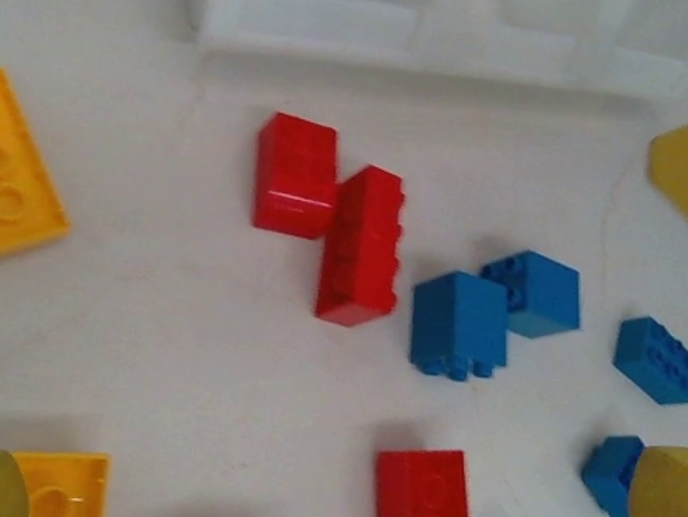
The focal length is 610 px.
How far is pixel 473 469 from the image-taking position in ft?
0.95

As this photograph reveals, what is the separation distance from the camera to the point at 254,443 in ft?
0.77

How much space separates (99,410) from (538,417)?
220 mm

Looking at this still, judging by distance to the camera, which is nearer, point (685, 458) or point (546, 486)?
point (685, 458)

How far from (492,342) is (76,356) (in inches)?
6.78

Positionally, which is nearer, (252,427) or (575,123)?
(252,427)

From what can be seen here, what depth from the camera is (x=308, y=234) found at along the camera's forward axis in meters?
0.27

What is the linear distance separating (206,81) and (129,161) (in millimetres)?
55

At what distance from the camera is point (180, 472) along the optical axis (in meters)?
0.22

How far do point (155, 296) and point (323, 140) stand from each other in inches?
3.90

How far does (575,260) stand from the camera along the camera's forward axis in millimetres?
372

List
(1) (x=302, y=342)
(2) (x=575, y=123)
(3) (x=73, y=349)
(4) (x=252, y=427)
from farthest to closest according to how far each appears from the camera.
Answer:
(2) (x=575, y=123), (1) (x=302, y=342), (4) (x=252, y=427), (3) (x=73, y=349)

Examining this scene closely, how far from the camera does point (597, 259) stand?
1.263 feet

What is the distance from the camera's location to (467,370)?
28.2 centimetres

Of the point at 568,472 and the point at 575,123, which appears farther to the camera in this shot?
the point at 575,123

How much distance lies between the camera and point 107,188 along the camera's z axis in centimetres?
23.0

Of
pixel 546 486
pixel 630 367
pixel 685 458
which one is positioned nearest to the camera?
pixel 685 458

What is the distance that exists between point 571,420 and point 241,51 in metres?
0.25

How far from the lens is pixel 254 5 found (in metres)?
0.24

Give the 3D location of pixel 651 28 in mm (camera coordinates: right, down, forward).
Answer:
(219, -164, 439)

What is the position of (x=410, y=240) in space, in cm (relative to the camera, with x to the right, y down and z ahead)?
(3.3, -0.9, 30.6)

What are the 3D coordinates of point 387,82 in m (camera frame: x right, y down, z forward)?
(0.023, -0.094, 0.327)

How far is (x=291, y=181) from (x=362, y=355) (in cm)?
8.3
